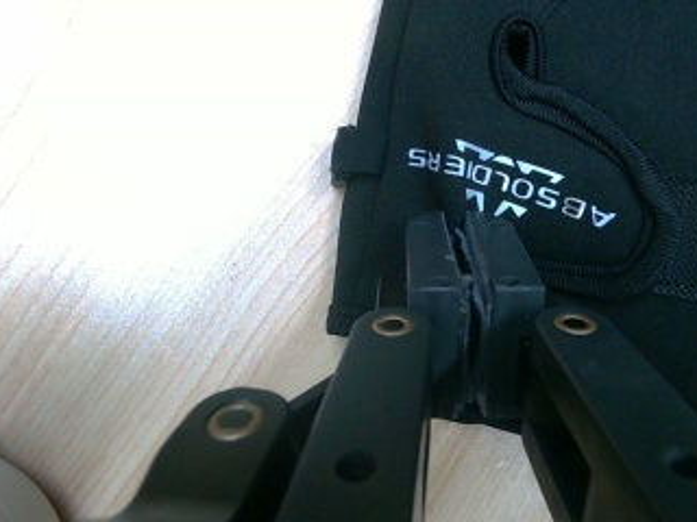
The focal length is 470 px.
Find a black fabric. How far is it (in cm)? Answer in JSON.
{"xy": [604, 120], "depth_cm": 9.7}
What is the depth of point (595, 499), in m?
0.06
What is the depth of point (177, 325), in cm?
10.9
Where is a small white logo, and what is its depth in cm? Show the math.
Position in the image: (526, 181)
Edge pixels: (407, 154), (609, 221)
Apparent size = √((609 - 407)² + (221 - 154)²) = 213 px
Physical size ≈ 4.5 cm
Distance from the camera = focal length · physical size / apparent size = 470 · 4.5 / 213 = 9.9 cm
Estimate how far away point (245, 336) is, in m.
0.11
